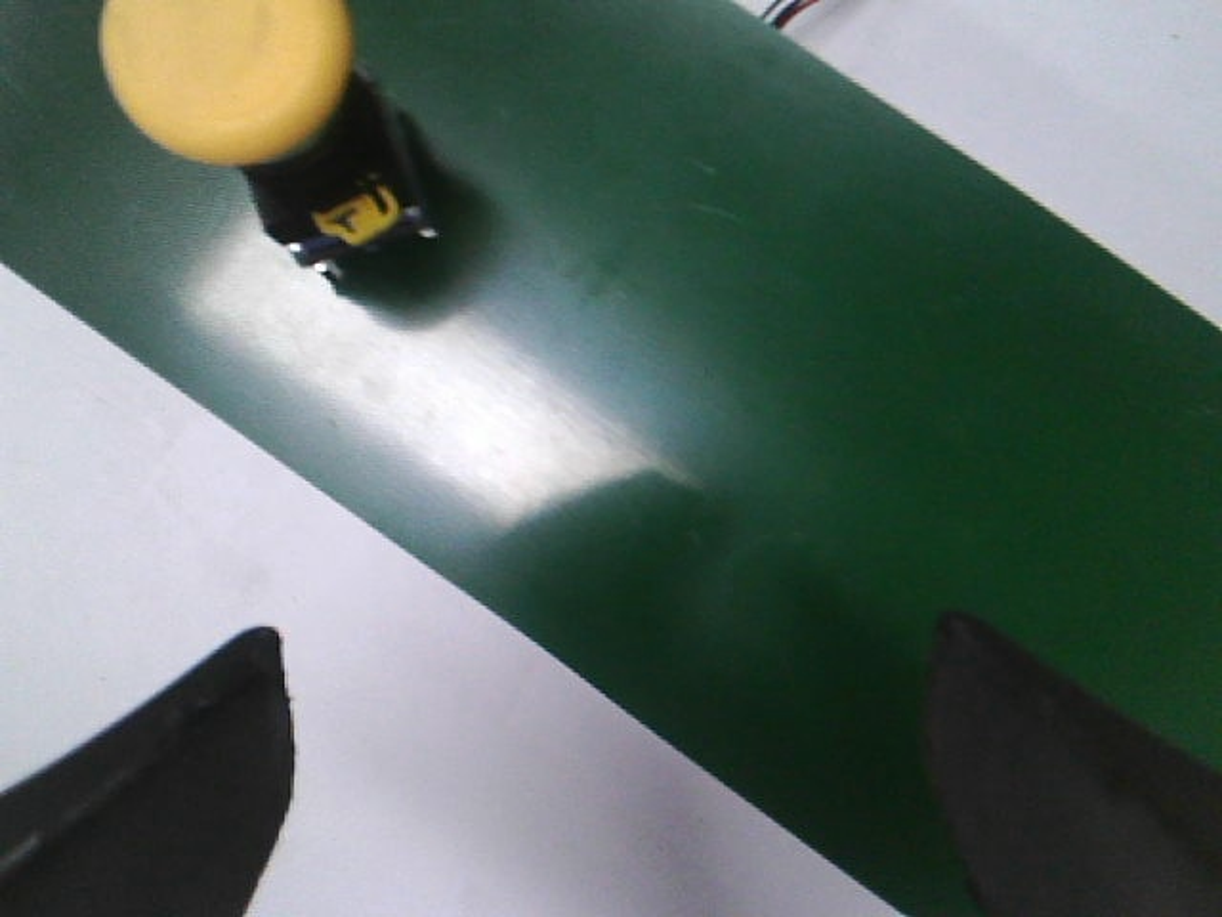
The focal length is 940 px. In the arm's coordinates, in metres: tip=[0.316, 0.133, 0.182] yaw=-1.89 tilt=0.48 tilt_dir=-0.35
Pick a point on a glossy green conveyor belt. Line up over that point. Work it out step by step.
Glossy green conveyor belt: pixel (739, 386)
Going straight down, the gripper lands at: (621, 632)
Error right in the picture: about 0.028 m
Error up in the picture: about 0.055 m
Picture right, in the arm's axes = (cos(yaw), sin(yaw)) = (cos(-1.89), sin(-1.89)) = (-0.314, -0.949)
Picture up, in the arm's axes = (-sin(yaw), cos(yaw)) = (0.949, -0.314)
Move = error right * picture right + error up * picture up = 0.028 * (-0.314, -0.949) + 0.055 * (0.949, -0.314) = (0.043, -0.044) m
New position = tip + move = (0.316, 0.133) + (0.043, -0.044) = (0.359, 0.089) m
Length of the move = sqrt(0.043^2 + (-0.044)^2) = 0.062 m
Already lined up (within 0.02 m)? 0.062 >= 0.02, so no
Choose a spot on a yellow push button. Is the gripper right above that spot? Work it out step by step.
Yellow push button: pixel (231, 81)
Going straight down, the gripper lands at: (621, 632)
Error right in the picture: about -0.052 m
Error up in the picture: about 0.083 m
Picture right, in the arm's axes = (cos(yaw), sin(yaw)) = (cos(-1.89), sin(-1.89)) = (-0.314, -0.949)
Picture up, in the arm's axes = (-sin(yaw), cos(yaw)) = (0.949, -0.314)
Move = error right * picture right + error up * picture up = -0.052 * (-0.314, -0.949) + 0.083 * (0.949, -0.314) = (0.095, 0.023) m
New position = tip + move = (0.316, 0.133) + (0.095, 0.023) = (0.411, 0.156) m
Length of the move = sqrt(0.095^2 + 0.023^2) = 0.098 m
Lined up (within 0.02 m)? 0.098 >= 0.02, so no
